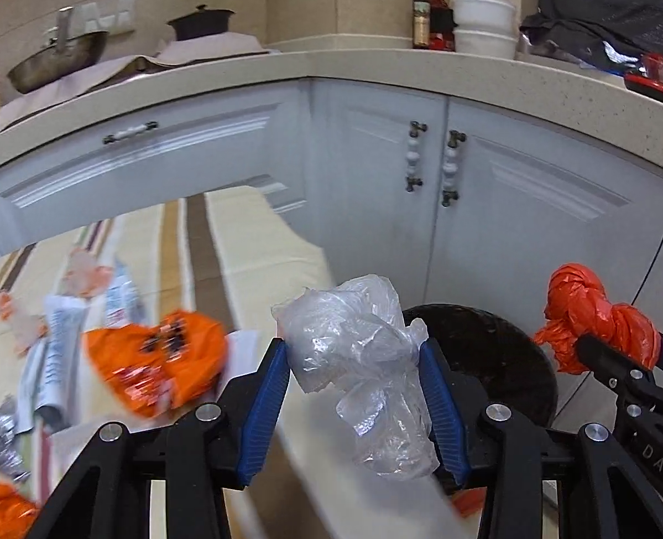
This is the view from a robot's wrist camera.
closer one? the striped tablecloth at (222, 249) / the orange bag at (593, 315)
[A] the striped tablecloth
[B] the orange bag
B
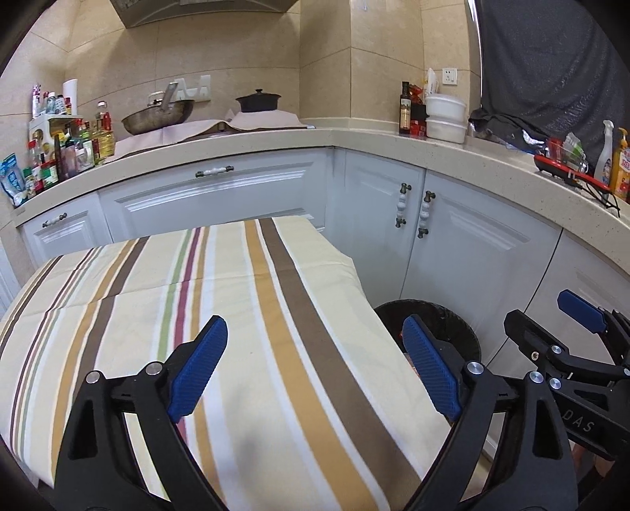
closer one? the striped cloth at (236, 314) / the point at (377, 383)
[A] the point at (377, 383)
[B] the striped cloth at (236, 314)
A
